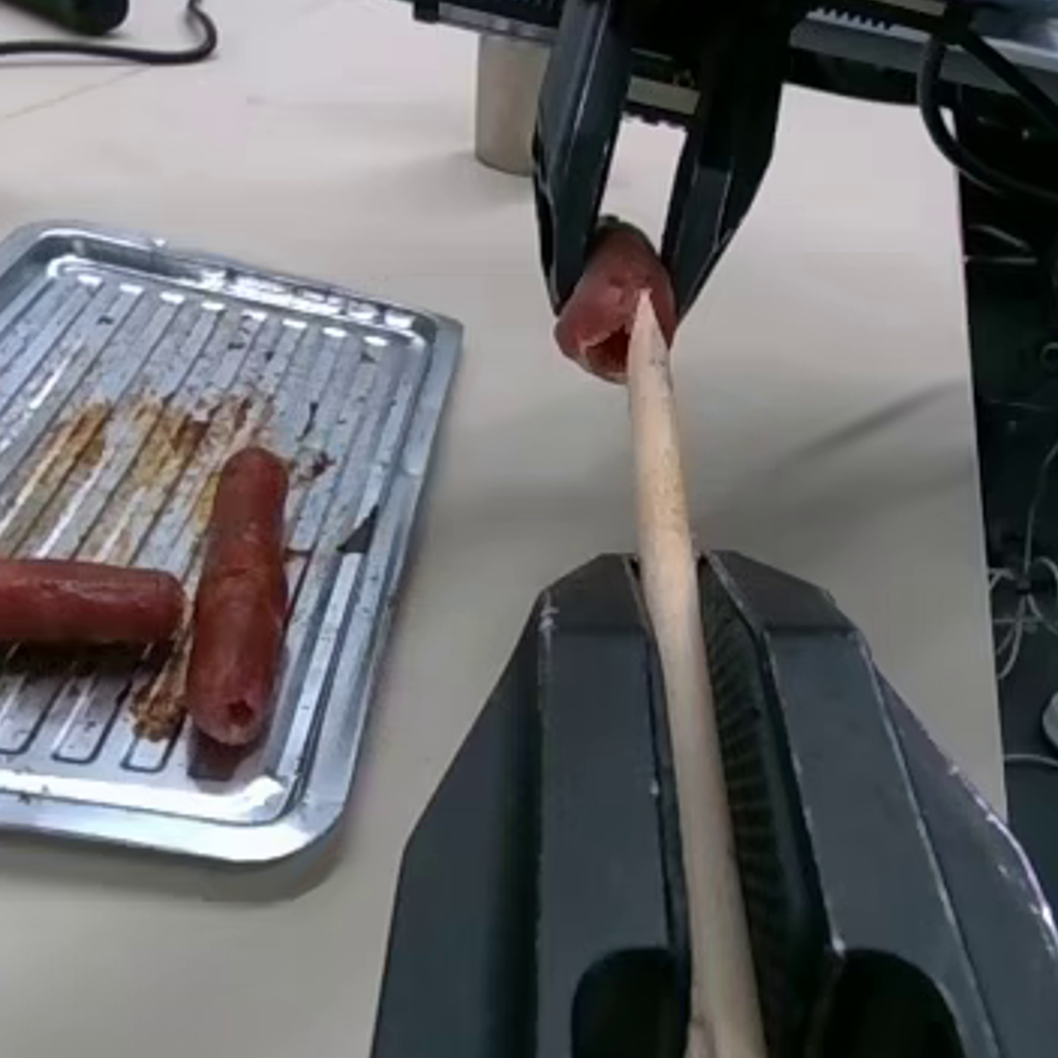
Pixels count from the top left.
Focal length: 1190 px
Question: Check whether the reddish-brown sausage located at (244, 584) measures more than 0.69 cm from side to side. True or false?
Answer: True.

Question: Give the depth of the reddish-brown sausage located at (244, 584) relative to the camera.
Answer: It's about 23.2 cm away.

